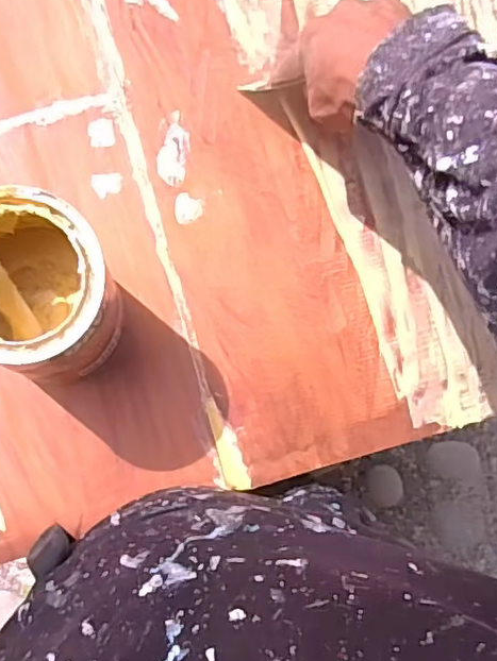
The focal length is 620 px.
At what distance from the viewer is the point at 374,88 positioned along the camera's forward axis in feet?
1.348

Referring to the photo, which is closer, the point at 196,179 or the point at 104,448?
the point at 104,448

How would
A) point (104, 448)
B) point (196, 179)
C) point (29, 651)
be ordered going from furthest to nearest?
point (196, 179)
point (104, 448)
point (29, 651)

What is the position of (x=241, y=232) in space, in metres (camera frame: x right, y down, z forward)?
(-0.009, -0.077, 0.539)

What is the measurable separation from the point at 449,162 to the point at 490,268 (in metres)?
0.064

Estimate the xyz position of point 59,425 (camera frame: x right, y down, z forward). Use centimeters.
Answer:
(-15.6, 8.1, 48.8)

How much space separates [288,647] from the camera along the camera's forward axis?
196 mm

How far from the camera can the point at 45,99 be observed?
1.788ft

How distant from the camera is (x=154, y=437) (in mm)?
493

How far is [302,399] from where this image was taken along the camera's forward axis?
0.516 meters

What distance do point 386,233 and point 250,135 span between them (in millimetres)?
141

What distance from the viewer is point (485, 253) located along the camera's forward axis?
0.368m

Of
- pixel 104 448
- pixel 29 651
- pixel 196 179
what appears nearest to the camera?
pixel 29 651

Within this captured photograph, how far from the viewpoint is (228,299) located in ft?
1.723

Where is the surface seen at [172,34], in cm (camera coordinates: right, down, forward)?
(-6.7, -24.1, 56.6)

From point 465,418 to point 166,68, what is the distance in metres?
0.388

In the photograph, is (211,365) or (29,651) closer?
(29,651)

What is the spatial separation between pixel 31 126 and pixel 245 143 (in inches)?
7.06

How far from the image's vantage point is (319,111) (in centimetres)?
46.7

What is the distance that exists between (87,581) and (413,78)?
13.33 inches

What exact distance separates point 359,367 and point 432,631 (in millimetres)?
348

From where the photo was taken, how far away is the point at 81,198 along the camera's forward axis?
528 mm
